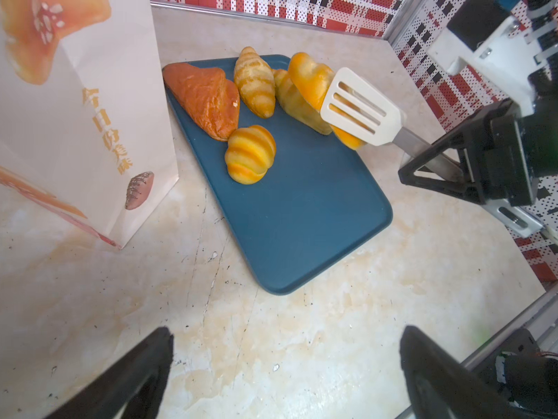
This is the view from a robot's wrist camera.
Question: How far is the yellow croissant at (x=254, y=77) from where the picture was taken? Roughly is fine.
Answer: 15in

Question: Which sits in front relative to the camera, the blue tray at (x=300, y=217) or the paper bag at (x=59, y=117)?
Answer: the paper bag

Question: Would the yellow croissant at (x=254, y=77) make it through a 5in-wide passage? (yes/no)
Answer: yes

